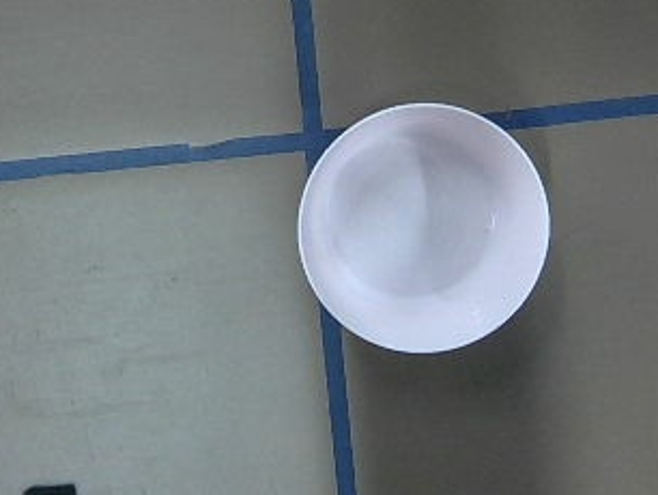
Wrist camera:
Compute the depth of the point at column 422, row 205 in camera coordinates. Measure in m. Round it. Maybe 0.52 meters.
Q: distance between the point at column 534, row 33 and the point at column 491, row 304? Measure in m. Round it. They're about 0.14 meters apart.
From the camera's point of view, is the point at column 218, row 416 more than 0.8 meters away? No.
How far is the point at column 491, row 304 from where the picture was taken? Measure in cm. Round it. The camera is 50 centimeters from the point at column 491, row 304.
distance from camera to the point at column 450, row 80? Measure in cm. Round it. It's 51 centimeters away.
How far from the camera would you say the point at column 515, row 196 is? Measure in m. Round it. Its depth is about 0.50 meters.
